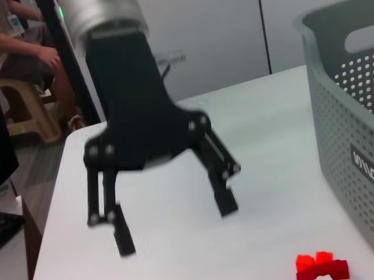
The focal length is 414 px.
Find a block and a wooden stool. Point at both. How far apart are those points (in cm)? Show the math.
Block: at (322, 267), depth: about 38.0 cm
Wooden stool: at (31, 106), depth: about 231.1 cm
Gap across the image: about 116.6 cm
Depth gap = 231.1 - 38.0 = 193.1 cm
Straight-line distance = sqrt(gap across the image^2 + depth gap^2) = sqrt(116.6^2 + 193.1^2) = 225.6 cm
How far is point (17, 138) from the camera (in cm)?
251.7
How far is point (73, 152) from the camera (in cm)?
69.9
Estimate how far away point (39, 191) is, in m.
2.020
